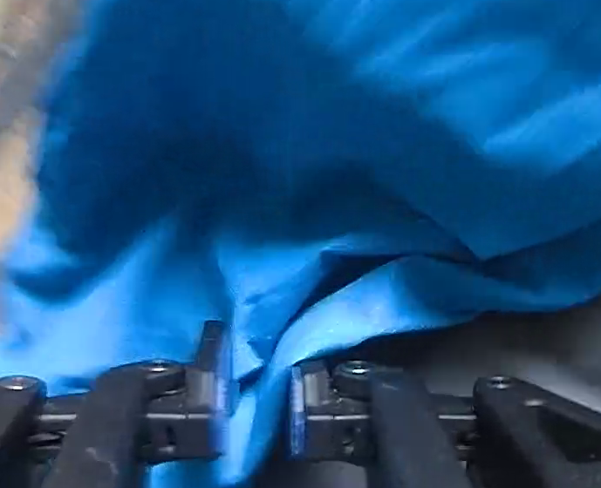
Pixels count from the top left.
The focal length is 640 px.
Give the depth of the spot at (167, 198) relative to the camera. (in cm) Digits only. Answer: 15.7
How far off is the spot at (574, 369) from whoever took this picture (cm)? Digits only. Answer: 12.2
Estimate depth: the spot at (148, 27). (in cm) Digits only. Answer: 12.8
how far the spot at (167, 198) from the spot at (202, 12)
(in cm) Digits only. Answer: 5.3
